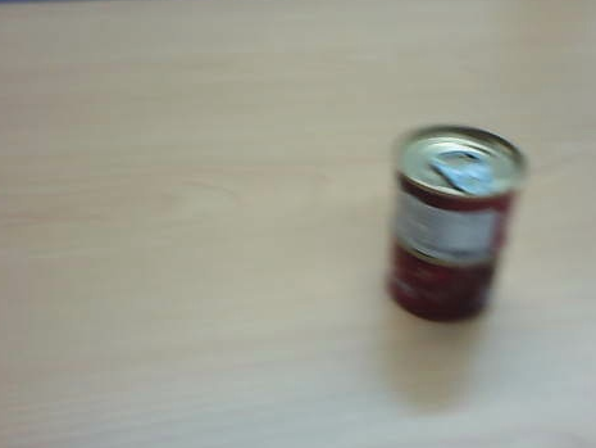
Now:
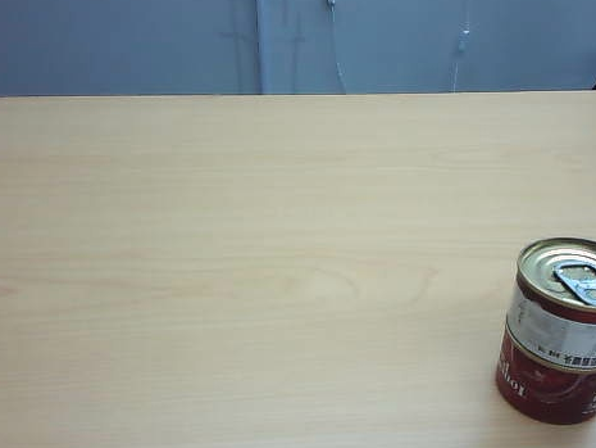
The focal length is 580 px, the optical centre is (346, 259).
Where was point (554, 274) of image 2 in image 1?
[430, 163]
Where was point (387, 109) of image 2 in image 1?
[280, 11]
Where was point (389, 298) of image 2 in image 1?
[278, 210]
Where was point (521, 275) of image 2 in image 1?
[397, 167]
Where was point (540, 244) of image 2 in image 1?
[417, 133]
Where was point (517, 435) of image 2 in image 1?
[407, 337]
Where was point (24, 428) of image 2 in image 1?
out of view
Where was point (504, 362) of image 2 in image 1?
[393, 264]
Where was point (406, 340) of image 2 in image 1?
[296, 252]
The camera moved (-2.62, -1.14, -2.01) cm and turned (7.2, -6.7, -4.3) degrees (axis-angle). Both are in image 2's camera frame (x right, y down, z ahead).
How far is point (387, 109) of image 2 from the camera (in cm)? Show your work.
Same point in image 1: (280, 11)
Lens distortion: small
Corrected for the turn = (280, 11) rotated by (-7.2, 6.7, 4.3) degrees = (365, 93)
Shift in x = 365 - 387 = -22 px
Pixels from centre = 365 - 346 = 19 px
Depth = (focal length * move right - pixels from centre * move ahead) / shift = (580 * (-2.62) - 19 * (-2.01)) / (-22) = (-1519.6 - (-38.19)) / (-22) = -1481.41 / (-22) = 67.3 cm
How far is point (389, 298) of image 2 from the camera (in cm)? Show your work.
Same point in image 1: (278, 210)
Lens distortion: small
Corrected for the turn = (278, 210) rotated by (-7.2, 6.7, 4.3) degrees = (347, 281)
Shift in x = 347 - 389 = -42 px
Pixels from centre = 347 - 346 = 1 px
Depth = (focal length * move right - pixels from centre * move ahead) / shift = (580 * (-2.62) - 1 * (-2.01)) / (-42) = (-1519.6 - (-2.01)) / (-42) = -1517.59 / (-42) = 36.1 cm
